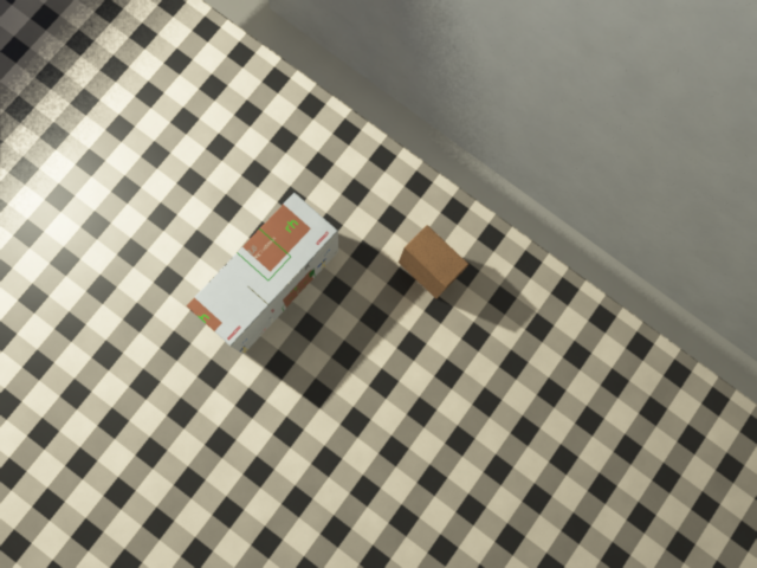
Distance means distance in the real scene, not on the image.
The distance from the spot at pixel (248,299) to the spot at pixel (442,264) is 16.6 centimetres.
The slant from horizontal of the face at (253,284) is 0 deg.
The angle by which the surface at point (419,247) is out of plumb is 90 deg.
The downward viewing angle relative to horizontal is 80 deg.
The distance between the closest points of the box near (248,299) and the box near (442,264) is 5.7 centimetres.
